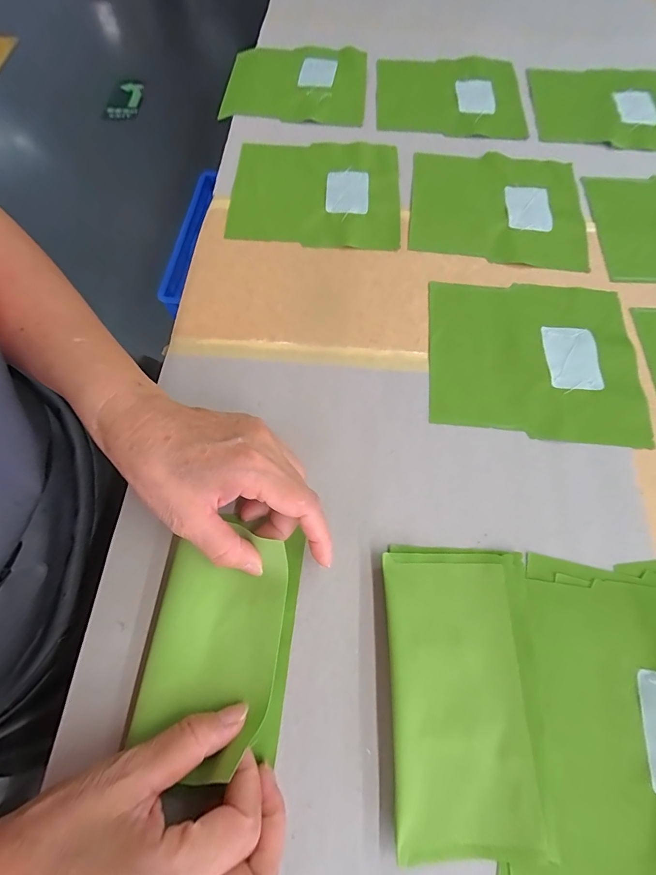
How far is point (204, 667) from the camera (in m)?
0.22
